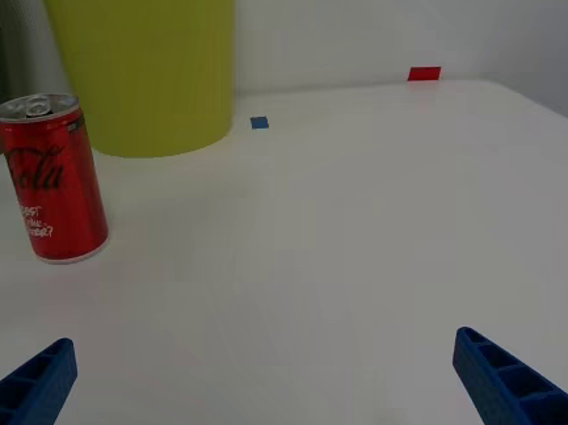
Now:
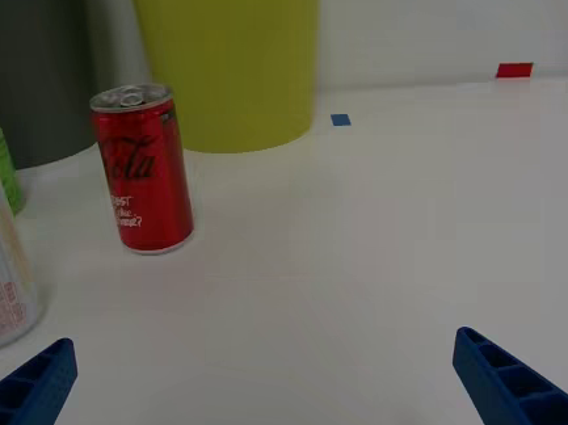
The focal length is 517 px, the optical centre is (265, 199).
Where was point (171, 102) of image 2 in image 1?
[79, 112]
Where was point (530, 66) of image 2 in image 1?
[438, 69]
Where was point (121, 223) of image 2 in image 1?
[31, 233]
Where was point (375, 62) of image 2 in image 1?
[294, 66]
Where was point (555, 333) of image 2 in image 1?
[444, 323]
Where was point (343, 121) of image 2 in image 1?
[261, 124]
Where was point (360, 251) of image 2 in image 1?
[271, 252]
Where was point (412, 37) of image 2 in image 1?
[328, 42]
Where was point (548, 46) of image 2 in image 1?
[454, 52]
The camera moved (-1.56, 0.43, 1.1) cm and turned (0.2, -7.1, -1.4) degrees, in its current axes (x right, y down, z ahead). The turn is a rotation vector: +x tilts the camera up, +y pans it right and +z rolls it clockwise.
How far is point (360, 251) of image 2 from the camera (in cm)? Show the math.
In image 1: (271, 252)
Lens distortion: small
With the camera's turn undone = (271, 252) rotated by (-0.2, 7.1, 1.4) degrees = (334, 255)
Shift in x = 334 - 360 = -26 px
Pixels from centre = 334 - 265 = 69 px
Depth = (focal length * move right - pixels from centre * move ahead) / shift = (517 * (-1.56) - 69 * 1.1) / (-26) = (-806.52 - 75.9) / (-26) = -882.42 / (-26) = 33.9 cm
